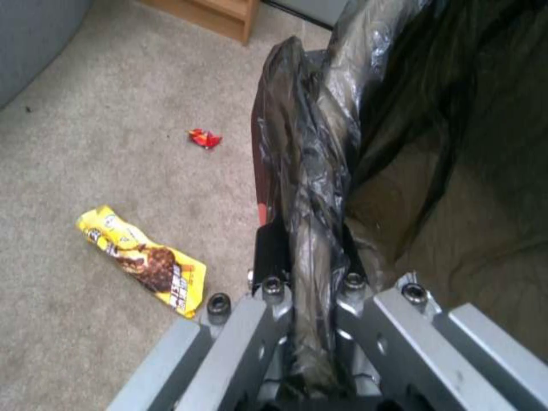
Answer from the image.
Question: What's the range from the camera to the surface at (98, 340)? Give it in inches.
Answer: 14.9 inches

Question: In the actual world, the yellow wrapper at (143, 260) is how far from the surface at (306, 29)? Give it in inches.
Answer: 38.8 inches

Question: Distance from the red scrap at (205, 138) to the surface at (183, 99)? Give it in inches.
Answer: 4.7 inches

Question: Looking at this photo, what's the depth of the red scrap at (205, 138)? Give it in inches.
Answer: 24.9 inches

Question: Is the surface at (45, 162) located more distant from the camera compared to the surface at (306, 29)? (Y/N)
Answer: N

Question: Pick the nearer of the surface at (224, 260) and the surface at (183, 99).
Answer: the surface at (224, 260)

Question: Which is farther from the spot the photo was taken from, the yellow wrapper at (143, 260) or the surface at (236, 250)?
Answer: the surface at (236, 250)

